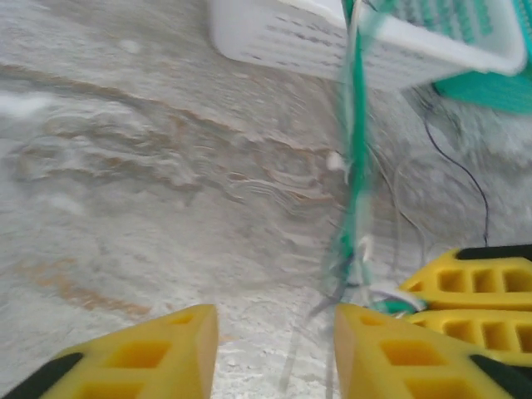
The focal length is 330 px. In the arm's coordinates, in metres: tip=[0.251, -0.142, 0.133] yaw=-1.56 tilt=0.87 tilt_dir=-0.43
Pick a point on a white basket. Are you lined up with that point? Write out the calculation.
White basket: at (293, 35)
Spot straight below the gripper: (184, 314)
Gap right in the image ~ 0.041 m
Gap up in the image ~ 0.170 m
Image right, in the arm's axes = (cos(yaw), sin(yaw)) = (cos(-1.56), sin(-1.56)) = (0.011, -1.000)
Image up, in the arm's axes = (-sin(yaw), cos(yaw)) = (1.000, 0.011)
Move = gap right * image right + gap up * image up = 0.041 * (0.011, -1.000) + 0.170 * (1.000, 0.011) = (0.170, -0.039) m
New position = tip + move = (0.251, -0.142) + (0.170, -0.039) = (0.421, -0.181) m
Length of the move = sqrt(0.170**2 + (-0.039)**2) = 0.174 m
Lined up (within 0.02 m)? 0.174 >= 0.02, so no
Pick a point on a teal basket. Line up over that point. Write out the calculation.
Teal basket: at (494, 91)
Spot straight below the gripper: (184, 314)
Gap right in the image ~ 0.297 m
Gap up in the image ~ 0.222 m
Image right, in the arm's axes = (cos(yaw), sin(yaw)) = (cos(-1.56), sin(-1.56)) = (0.011, -1.000)
Image up, in the arm's axes = (-sin(yaw), cos(yaw)) = (1.000, 0.011)
Move = gap right * image right + gap up * image up = 0.297 * (0.011, -1.000) + 0.222 * (1.000, 0.011) = (0.225, -0.295) m
New position = tip + move = (0.251, -0.142) + (0.225, -0.295) = (0.476, -0.437) m
Length of the move = sqrt(0.225**2 + (-0.295)**2) = 0.371 m
Lined up to begin with (within 0.02 m)? 0.371 >= 0.02, so no
